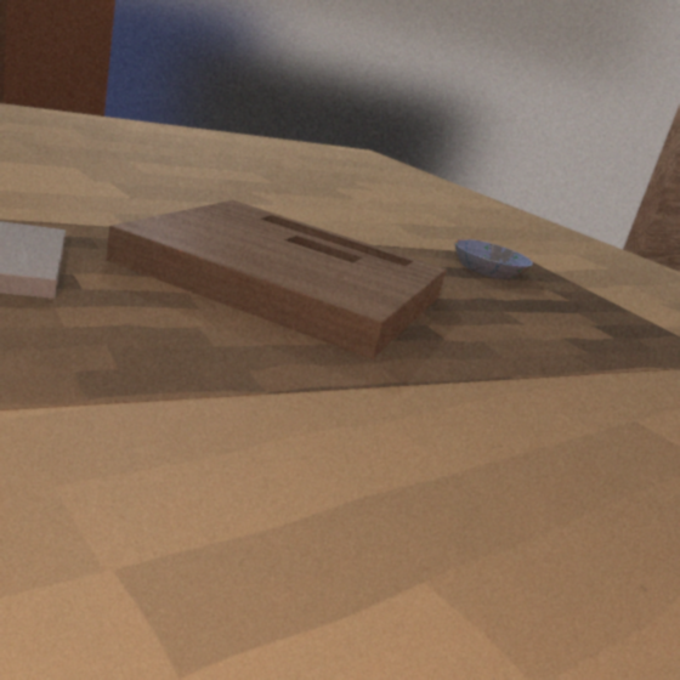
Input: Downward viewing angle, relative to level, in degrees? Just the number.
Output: 22
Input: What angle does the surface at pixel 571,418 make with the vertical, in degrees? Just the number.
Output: 90
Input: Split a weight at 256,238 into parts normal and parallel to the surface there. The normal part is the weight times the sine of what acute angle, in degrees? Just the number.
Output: 90
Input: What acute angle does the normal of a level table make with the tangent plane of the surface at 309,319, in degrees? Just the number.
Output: 0
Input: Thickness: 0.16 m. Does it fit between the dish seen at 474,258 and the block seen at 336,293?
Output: nope
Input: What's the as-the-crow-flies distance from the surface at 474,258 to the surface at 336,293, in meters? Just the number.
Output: 0.21
